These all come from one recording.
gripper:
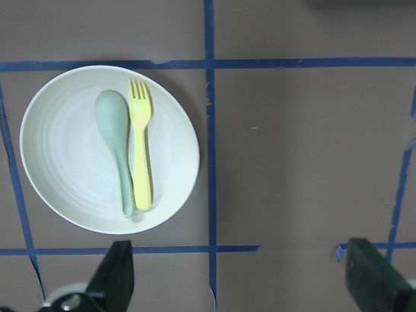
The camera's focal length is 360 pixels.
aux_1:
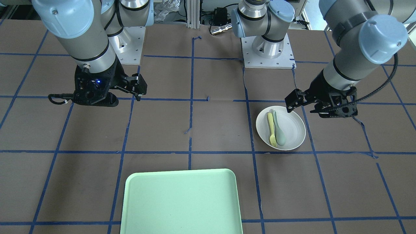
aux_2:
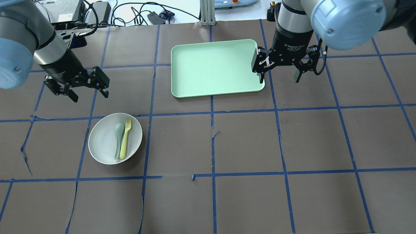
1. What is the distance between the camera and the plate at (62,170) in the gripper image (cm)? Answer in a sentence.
From where the picture was taken, the plate at (62,170) in the gripper image is about 43.0 cm away.
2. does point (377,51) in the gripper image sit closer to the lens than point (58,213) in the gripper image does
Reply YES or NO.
YES
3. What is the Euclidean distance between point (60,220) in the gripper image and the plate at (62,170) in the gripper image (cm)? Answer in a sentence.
The direct distance between point (60,220) in the gripper image and the plate at (62,170) in the gripper image works out to 7.1 cm.
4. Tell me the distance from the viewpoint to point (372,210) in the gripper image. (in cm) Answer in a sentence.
The camera depth at point (372,210) in the gripper image is 45.7 cm.
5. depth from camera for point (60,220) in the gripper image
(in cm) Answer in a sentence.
Measured from the camera, point (60,220) in the gripper image is 45.7 cm away.
